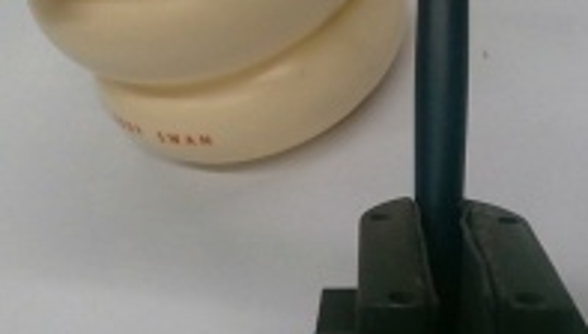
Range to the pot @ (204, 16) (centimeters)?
15.9 cm

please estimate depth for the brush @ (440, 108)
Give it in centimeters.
8.7 cm

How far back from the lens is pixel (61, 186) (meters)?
0.230 m

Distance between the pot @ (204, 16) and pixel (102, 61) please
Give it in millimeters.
33 mm

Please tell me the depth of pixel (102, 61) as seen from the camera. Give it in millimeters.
176 mm

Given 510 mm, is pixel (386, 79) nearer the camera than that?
yes

